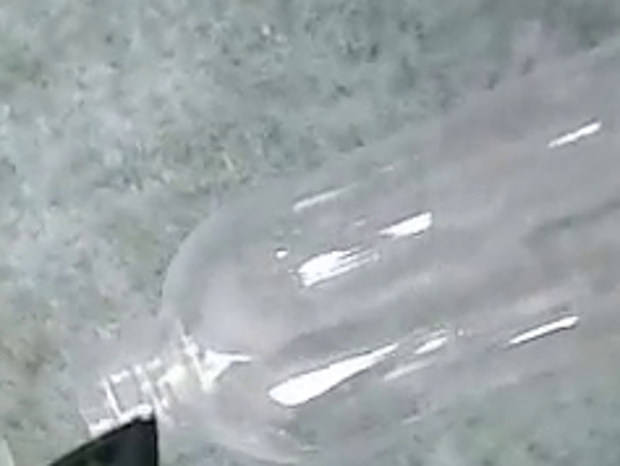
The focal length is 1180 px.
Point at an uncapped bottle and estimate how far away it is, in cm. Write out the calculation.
Pixel: (534, 260)
Opposite edges: (426, 123), (520, 382)
Span in pixels = sqrt((520 - 426)^2 + (382 - 123)^2) = 276 px
True span ≈ 4.6 cm
Distance = focal length * true span / span in pixels = 1180 * 4.6 / 276 = 19.7 cm
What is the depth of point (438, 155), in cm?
18.6
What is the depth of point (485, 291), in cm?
19.1
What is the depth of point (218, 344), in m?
0.200
